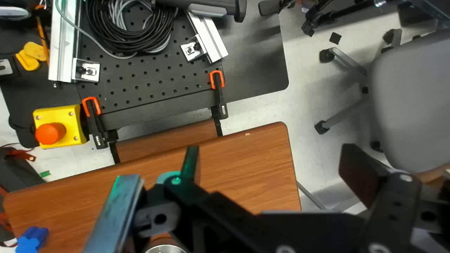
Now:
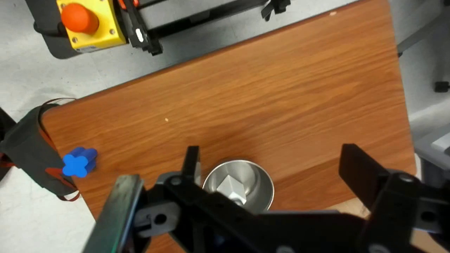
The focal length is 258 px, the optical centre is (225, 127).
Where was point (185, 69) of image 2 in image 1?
[132, 168]
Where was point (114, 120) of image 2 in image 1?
[67, 205]
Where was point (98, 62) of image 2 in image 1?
hidden
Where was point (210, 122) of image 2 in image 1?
hidden
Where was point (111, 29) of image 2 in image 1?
[75, 136]
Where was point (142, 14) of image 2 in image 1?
[103, 119]
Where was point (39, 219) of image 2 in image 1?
out of view
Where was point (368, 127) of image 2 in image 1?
hidden
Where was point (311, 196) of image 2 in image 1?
out of view
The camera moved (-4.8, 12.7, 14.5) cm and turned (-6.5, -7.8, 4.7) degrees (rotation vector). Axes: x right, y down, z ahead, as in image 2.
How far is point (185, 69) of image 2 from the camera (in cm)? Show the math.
Match in image 1: (132, 168)
Lens distortion: small
Without the rotation = (132, 168) rotated by (6.5, 7.8, -4.7) degrees = (173, 143)
Disparity in y = 143 − 69 = 74 px
Pixels from centre = 143 − 127 = 16 px
Depth = (focal length × move down − pixels from centre × move ahead) / disparity = (258 × 12.7 − 16 × 14.5) / 74 = (3276.6 − 232) / 74 = 3044.6 / 74 = 41.1 cm
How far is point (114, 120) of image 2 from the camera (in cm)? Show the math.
Match in image 1: (67, 205)
Lens distortion: small
Without the rotation = (67, 205) rotated by (6.5, 7.8, -4.7) degrees = (120, 180)
Disparity in y = 180 − 120 = 60 px
Pixels from centre = 180 − 127 = 53 px
Depth = (focal length × move down − pixels from centre × move ahead) / disparity = (258 × 12.7 − 53 × 14.5) / 60 = (3276.6 − 768.5) / 60 = 2508.1 / 60 = 41.8 cm
